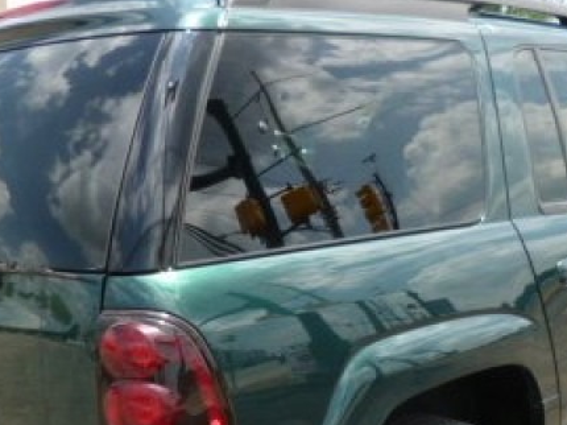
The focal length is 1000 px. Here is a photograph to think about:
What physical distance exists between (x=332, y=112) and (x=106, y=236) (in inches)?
28.3

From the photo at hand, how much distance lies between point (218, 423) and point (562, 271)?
4.61 ft

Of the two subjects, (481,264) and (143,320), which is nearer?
(143,320)

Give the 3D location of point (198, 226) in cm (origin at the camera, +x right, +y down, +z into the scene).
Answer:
(-19, 3, 223)

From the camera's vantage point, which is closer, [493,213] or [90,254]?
[90,254]

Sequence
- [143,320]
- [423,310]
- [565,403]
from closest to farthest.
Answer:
[143,320]
[423,310]
[565,403]

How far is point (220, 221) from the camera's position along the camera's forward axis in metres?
2.28

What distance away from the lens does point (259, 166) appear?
93.8 inches

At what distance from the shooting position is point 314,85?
8.50 ft

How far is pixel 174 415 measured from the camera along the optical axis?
2.08 m

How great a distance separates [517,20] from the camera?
3536mm

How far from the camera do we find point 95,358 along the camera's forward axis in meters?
2.14

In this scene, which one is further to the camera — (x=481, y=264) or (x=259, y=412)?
(x=481, y=264)

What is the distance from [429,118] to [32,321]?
1.27 metres

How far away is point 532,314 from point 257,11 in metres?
1.18

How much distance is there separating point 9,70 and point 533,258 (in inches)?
62.3

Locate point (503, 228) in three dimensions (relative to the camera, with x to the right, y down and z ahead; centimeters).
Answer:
(64, 5, 293)

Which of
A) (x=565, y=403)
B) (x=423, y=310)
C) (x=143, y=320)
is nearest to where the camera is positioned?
(x=143, y=320)

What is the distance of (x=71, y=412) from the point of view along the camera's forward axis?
220cm

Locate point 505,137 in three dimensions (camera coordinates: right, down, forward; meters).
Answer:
(0.68, -0.23, 3.11)

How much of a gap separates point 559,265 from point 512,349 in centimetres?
40

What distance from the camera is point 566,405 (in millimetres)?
3082

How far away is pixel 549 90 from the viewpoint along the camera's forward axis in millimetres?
3372
